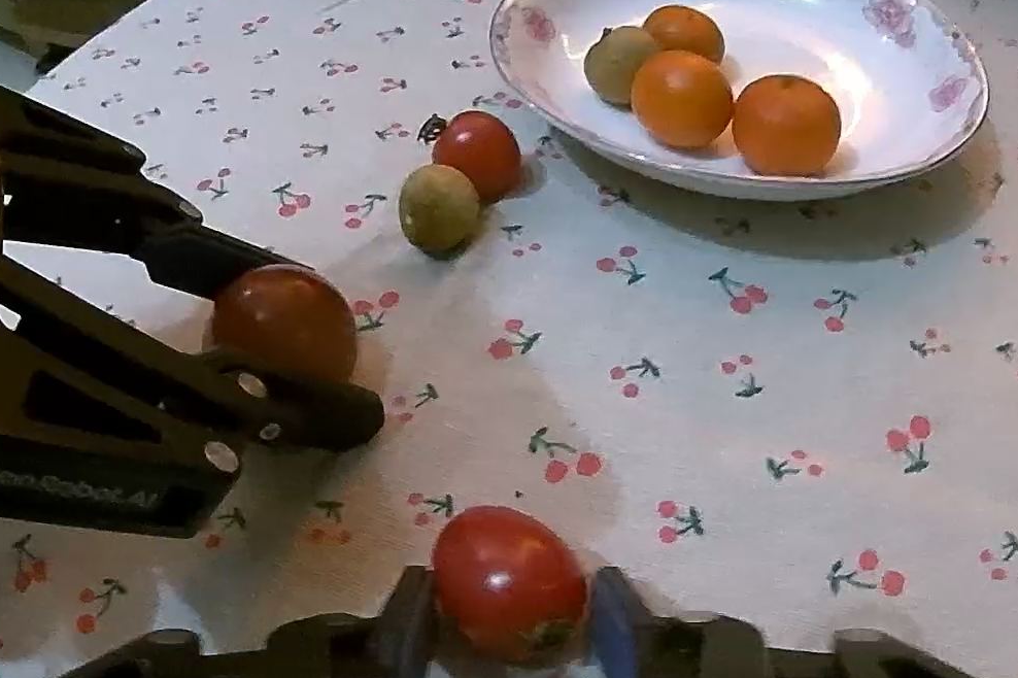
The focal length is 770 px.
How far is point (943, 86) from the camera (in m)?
0.232
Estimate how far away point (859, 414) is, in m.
0.187
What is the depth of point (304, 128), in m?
0.279
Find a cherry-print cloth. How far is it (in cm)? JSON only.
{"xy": [963, 408], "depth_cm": 18.4}
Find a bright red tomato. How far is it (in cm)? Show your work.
Position in the image: (511, 585)
Edge pixels: (447, 523), (565, 641)
Apparent span = √((565 - 447)² + (641 - 523)²) = 167 px
Actual span ≈ 3.1 cm
Distance = focal length × actual span / apparent span = 770 × 3.1 / 167 = 14.3 cm
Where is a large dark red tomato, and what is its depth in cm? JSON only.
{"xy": [282, 315], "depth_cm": 17.7}
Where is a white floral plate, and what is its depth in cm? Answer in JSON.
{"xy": [814, 13], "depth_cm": 27.9}
